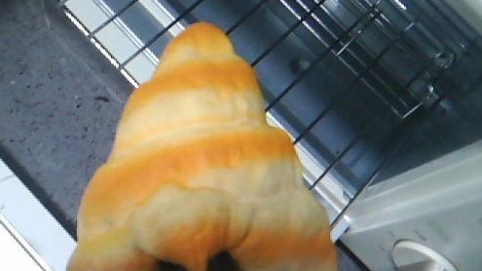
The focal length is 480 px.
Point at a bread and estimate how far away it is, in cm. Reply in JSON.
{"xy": [199, 180], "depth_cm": 11.5}
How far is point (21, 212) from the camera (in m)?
0.259
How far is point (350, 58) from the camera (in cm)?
33.2
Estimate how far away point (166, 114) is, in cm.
12.8
